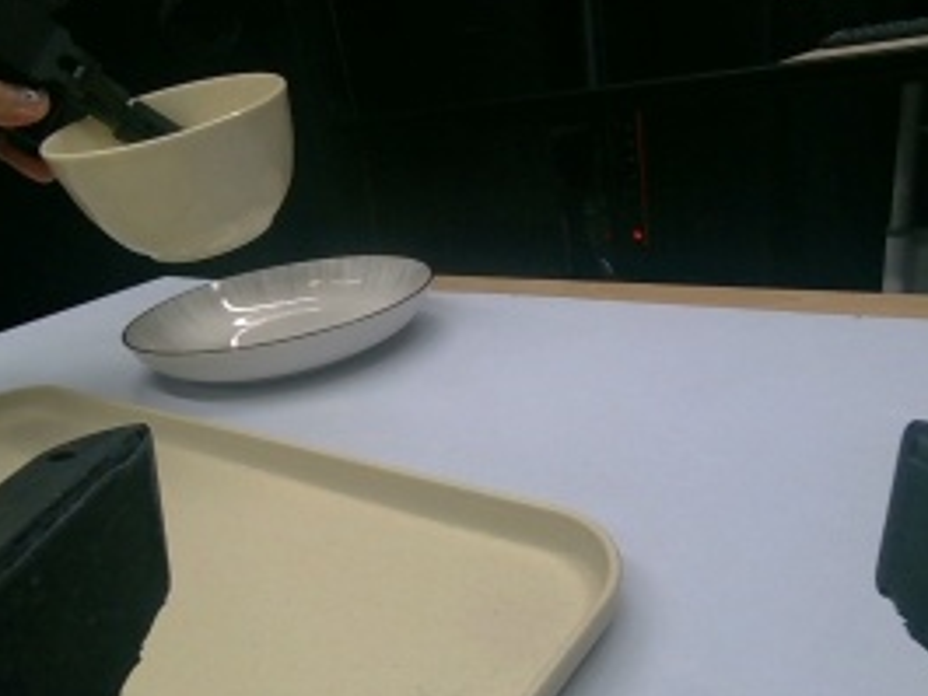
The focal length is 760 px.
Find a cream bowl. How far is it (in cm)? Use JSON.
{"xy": [180, 194], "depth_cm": 35.9}
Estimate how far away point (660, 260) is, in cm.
181.8
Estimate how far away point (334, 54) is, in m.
1.51
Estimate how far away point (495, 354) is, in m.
0.39
